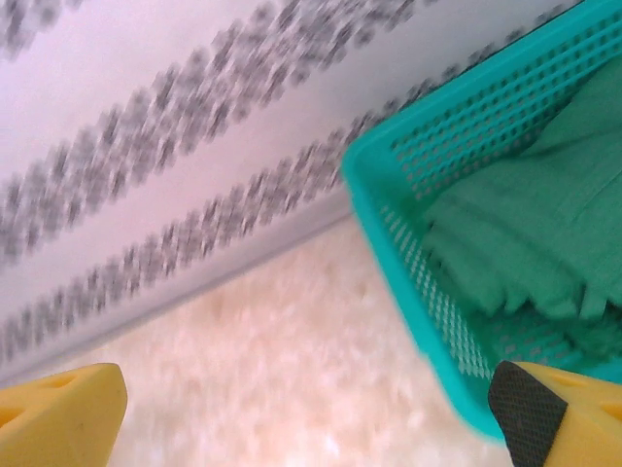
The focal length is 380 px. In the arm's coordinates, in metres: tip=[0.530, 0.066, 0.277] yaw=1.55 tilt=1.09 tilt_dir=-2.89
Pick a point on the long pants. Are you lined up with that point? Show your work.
Long pants: pixel (525, 234)
Spot straight below the gripper: (472, 448)
Gap right in the picture ≈ 0.073 m
Gap up in the picture ≈ 0.114 m
Picture right, in the arm's axes = (cos(yaw), sin(yaw)) = (cos(1.55), sin(1.55)) = (0.021, 1.000)
Picture up, in the arm's axes = (-sin(yaw), cos(yaw)) = (-1.000, 0.021)
Move = gap right * picture right + gap up * picture up = 0.073 * (0.021, 1.000) + 0.114 * (-1.000, 0.021) = (-0.112, 0.075) m
Target = tip + move = (0.530, 0.066) + (-0.112, 0.075) = (0.418, 0.141) m
Distance to move = sqrt((-0.112)^2 + 0.075^2) = 0.135 m
Lined up (within 0.02 m)? 0.135 >= 0.02, so no
